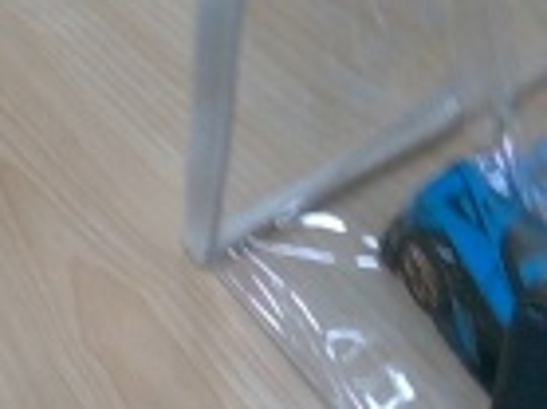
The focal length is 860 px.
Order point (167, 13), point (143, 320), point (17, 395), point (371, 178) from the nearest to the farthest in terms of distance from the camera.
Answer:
point (17, 395) < point (143, 320) < point (371, 178) < point (167, 13)

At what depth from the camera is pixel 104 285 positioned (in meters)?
0.259

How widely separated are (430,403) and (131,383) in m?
0.079

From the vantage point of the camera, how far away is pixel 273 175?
0.965 feet

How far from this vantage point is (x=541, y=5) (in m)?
0.355

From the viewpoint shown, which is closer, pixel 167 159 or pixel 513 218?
pixel 513 218

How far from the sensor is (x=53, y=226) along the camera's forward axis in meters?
0.277

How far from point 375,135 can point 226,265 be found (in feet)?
0.242

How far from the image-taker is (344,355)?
24.3cm

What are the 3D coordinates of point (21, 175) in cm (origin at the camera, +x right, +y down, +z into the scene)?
(-8.8, -1.1, 29.5)

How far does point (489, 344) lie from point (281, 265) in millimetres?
66

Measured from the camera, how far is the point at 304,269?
0.265 m

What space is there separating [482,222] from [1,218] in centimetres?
14.8

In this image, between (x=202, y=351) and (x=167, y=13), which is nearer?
(x=202, y=351)

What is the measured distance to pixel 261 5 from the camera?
364 millimetres

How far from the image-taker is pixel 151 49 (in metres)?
0.345

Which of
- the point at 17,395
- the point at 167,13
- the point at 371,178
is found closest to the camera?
the point at 17,395

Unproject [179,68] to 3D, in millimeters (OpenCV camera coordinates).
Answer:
(-37, -52, 337)

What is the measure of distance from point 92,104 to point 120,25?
0.051m

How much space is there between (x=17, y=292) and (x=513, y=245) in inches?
5.50

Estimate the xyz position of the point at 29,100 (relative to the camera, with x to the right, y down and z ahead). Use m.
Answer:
(-0.093, -0.041, 0.325)

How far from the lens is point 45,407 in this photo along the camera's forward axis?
0.228 metres
